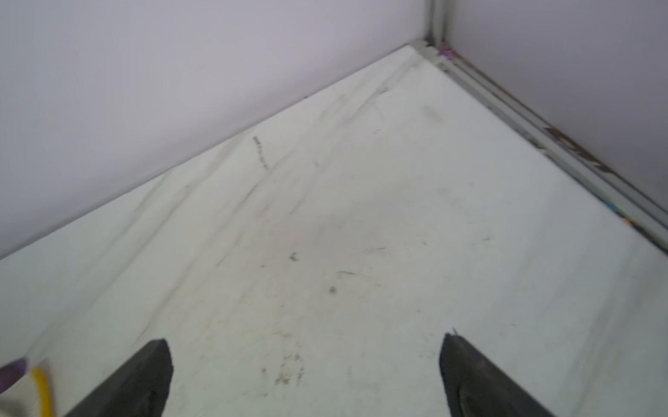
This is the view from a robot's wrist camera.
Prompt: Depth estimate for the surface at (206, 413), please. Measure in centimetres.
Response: Approximately 26.3 cm

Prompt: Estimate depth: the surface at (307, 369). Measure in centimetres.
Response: Approximately 26.7 cm

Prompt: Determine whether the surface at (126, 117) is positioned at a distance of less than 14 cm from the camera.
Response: No

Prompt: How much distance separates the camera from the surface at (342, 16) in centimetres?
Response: Approximately 39.0 cm

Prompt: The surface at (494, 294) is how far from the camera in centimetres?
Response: Approximately 27.2 cm

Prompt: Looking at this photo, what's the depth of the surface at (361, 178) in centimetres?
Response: Approximately 35.1 cm

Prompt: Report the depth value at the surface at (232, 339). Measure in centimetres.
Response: Approximately 29.0 cm

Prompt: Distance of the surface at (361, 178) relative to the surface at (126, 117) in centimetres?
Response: Approximately 32.7 cm

